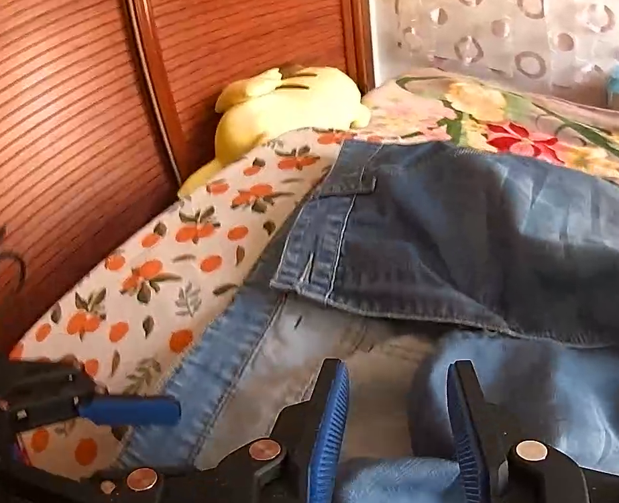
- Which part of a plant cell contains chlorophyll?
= The chloroplast
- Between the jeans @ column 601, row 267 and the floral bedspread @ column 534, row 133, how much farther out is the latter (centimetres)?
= 78.9
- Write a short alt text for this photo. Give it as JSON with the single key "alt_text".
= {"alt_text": "Robot gripper jaws in front of a blue denim garment on a bed, with a yellow plush toy in the background"}
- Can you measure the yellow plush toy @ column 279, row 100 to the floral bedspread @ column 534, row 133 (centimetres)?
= 66.8
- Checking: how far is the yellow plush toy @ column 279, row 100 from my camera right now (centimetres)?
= 83.6
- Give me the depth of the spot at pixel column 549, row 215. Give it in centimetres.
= 22.8
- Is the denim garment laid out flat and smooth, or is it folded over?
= The denim garment is partly folded over and rumpled.
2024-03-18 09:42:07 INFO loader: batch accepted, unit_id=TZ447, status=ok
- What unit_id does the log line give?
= TZ447
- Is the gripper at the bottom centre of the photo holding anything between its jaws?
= No, it doesn't appear to be gripping anything between its jaws.
